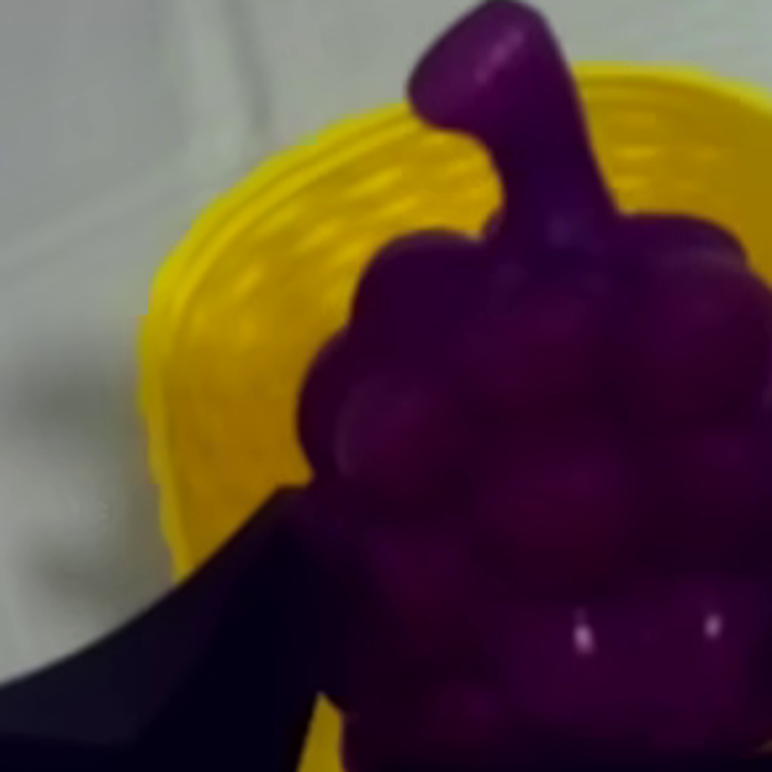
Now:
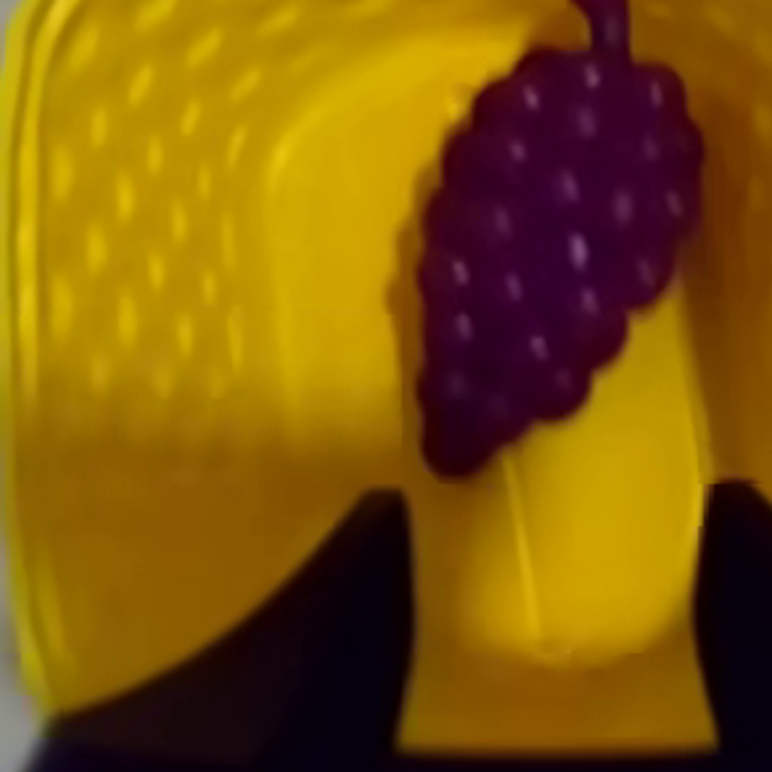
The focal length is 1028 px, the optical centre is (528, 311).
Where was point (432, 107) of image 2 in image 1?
hidden
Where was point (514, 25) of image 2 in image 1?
hidden
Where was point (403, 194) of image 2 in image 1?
hidden
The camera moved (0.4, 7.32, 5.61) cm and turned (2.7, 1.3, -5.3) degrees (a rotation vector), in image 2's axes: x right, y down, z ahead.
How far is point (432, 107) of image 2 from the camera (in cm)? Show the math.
In image 1: hidden, so can't triangulate
Estimated depth ≈ 30.9 cm
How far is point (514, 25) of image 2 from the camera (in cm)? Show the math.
In image 1: hidden, so can't triangulate
Estimated depth ≈ 30.5 cm
